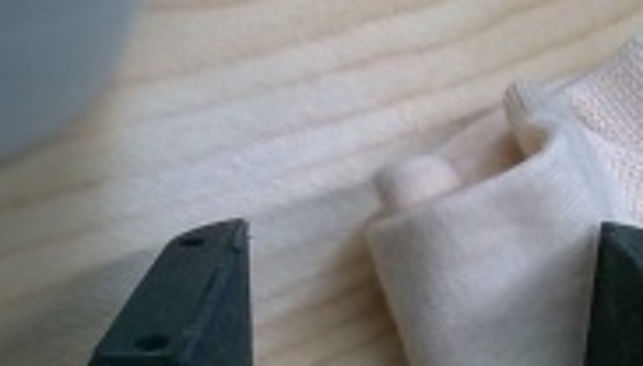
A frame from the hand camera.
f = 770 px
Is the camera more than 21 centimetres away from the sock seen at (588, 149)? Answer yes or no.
no
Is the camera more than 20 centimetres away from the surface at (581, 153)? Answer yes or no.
no
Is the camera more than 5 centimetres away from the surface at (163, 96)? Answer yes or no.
yes
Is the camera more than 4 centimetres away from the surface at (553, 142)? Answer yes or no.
yes
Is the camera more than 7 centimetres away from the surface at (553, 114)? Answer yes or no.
yes
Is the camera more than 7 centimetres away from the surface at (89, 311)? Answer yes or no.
yes
